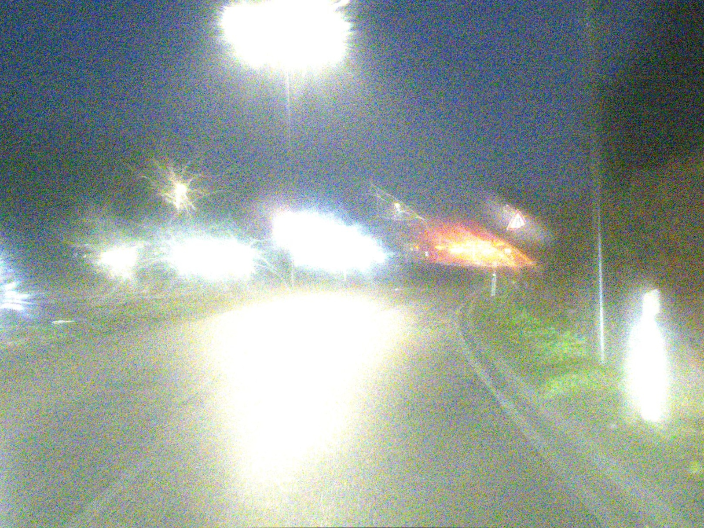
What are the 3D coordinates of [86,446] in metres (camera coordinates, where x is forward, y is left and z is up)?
(11.67, 2.05, -1.40)

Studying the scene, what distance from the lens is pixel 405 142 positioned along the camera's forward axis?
53.0 metres

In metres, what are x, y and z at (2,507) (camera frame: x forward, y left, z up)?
(8.89, 2.06, -1.42)

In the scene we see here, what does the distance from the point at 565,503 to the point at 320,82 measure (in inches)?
1756

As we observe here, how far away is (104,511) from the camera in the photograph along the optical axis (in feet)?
29.2

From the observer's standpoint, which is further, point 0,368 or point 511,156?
point 511,156

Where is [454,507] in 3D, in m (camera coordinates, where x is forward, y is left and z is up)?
(9.05, -0.62, -1.45)

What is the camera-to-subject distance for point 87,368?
18.9 m

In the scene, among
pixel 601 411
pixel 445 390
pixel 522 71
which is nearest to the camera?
pixel 601 411

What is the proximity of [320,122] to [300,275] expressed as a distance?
5.39 metres

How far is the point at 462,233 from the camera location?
53215 millimetres

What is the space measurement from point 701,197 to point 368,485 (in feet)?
15.3

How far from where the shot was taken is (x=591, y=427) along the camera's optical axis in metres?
12.1

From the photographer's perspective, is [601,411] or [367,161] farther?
[367,161]

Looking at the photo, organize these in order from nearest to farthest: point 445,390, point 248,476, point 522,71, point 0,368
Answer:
1. point 248,476
2. point 445,390
3. point 0,368
4. point 522,71

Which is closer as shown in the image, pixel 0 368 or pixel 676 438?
pixel 676 438

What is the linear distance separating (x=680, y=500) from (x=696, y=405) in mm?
3114

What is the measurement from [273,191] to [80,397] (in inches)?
1506

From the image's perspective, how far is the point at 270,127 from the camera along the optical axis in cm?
5322

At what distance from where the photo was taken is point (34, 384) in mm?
16686

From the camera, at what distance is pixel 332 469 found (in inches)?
421

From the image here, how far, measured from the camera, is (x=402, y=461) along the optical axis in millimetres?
10955

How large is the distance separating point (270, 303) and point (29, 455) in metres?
42.3
